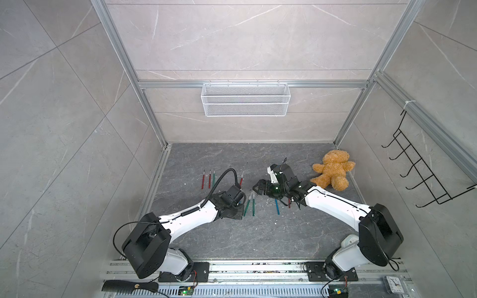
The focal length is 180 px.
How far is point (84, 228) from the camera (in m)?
0.648
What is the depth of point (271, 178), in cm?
78.3
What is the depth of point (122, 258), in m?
0.832
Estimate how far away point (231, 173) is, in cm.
74.2
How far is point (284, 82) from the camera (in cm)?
91.9
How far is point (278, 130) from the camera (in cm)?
119.2
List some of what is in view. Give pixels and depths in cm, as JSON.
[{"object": "green carving knife", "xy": [246, 208], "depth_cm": 93.5}, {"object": "white wire mesh basket", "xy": [217, 102], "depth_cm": 89.6}]
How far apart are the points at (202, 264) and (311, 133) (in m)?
0.993
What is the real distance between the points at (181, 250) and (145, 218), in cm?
28.8
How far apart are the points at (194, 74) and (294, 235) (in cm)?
92.6
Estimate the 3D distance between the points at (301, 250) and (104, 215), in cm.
85.0
